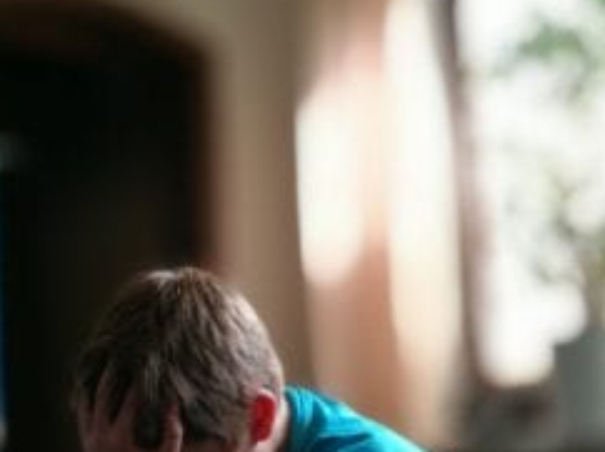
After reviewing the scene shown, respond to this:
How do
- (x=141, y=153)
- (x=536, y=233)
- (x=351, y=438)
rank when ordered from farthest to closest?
(x=141, y=153)
(x=536, y=233)
(x=351, y=438)

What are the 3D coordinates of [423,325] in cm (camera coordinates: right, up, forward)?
(34, -28, 329)

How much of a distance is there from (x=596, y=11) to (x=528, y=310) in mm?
921

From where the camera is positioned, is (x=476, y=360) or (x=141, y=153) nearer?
(x=476, y=360)

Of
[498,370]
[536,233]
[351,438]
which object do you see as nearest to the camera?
[351,438]

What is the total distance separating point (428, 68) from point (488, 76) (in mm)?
637

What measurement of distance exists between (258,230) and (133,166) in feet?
1.81

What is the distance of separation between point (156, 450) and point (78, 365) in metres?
0.14

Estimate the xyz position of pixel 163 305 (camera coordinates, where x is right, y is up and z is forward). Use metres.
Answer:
(-0.13, -0.08, 1.11)

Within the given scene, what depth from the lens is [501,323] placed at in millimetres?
3381

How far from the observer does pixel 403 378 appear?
3.26 metres

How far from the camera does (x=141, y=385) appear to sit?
1041 mm

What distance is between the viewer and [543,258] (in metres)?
2.78

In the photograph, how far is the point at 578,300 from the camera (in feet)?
9.10

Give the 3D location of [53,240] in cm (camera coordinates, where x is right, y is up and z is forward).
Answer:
(-95, -6, 450)

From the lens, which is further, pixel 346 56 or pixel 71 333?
pixel 71 333

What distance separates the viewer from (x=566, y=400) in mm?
2687

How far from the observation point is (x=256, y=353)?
44.6 inches

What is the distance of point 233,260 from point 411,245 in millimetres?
676

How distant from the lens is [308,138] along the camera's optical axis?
12.1 feet

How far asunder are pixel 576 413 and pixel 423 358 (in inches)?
27.1

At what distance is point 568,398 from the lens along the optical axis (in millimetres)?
2682
